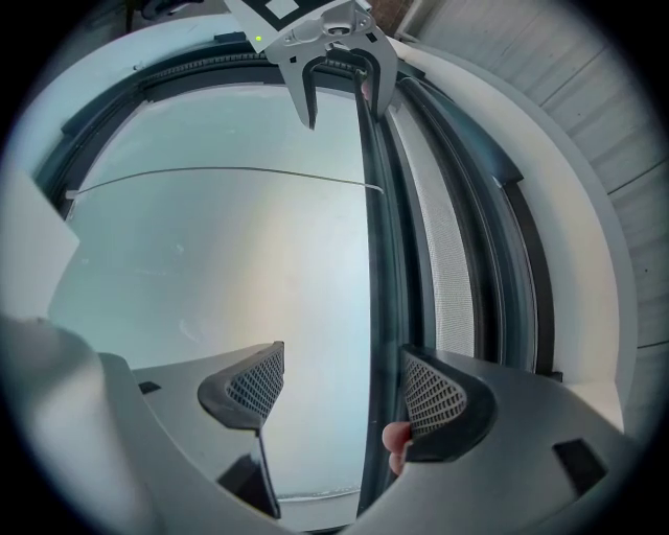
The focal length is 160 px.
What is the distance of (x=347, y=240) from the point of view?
19.6 cm

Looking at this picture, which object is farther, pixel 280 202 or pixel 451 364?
pixel 280 202

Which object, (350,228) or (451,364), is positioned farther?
(350,228)

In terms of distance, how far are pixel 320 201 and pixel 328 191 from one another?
0.74 inches

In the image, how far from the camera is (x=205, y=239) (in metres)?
0.176

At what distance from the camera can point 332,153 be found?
21.6cm

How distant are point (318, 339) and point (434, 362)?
12.1 centimetres

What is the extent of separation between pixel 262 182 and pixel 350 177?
0.127 m

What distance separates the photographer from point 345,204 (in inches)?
7.77

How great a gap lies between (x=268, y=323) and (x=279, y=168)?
8.51 inches

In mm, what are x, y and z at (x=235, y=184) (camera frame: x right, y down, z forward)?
(-149, -124, 193)

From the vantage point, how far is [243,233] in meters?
0.185

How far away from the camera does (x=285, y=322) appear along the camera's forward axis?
0.172m

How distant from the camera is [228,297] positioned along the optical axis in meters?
0.173

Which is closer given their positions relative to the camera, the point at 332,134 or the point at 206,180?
the point at 206,180

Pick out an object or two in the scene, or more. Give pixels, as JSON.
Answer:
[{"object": "bar", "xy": [378, 262]}]

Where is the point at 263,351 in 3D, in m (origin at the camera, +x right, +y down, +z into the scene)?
(-0.046, 0.052, 0.088)

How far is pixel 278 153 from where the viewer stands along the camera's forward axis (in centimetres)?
20.8
